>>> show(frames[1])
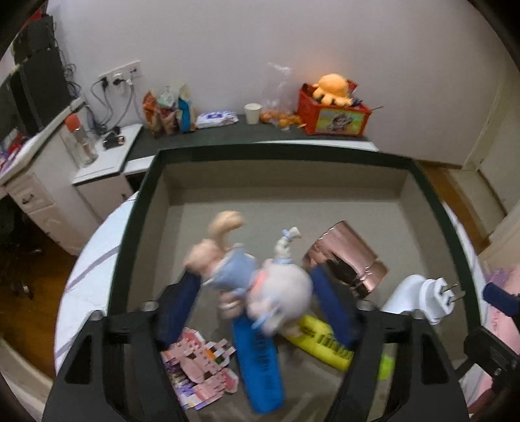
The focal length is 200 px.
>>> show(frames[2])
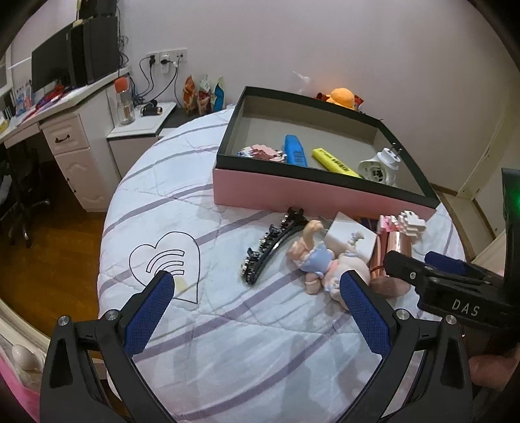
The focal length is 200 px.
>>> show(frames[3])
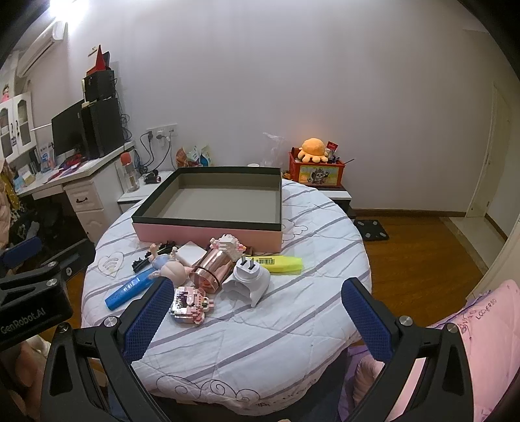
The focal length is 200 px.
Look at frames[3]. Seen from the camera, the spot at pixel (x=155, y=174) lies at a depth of 128.6 cm.
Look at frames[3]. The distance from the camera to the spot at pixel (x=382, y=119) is 113.2 cm.
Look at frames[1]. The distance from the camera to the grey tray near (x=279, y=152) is 17.7 cm.
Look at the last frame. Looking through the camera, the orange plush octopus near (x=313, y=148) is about 112.1 cm away.
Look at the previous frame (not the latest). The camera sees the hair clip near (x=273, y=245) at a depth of 17.1 cm.
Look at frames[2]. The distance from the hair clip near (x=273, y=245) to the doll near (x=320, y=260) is 4.2 cm.
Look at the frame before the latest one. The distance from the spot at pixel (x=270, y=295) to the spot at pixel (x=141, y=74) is 132.3 cm.
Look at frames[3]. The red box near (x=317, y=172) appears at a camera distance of 116.1 cm.
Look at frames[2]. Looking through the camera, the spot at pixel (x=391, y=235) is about 16.6 cm away.
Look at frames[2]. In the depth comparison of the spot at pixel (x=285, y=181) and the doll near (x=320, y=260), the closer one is the doll near (x=320, y=260).
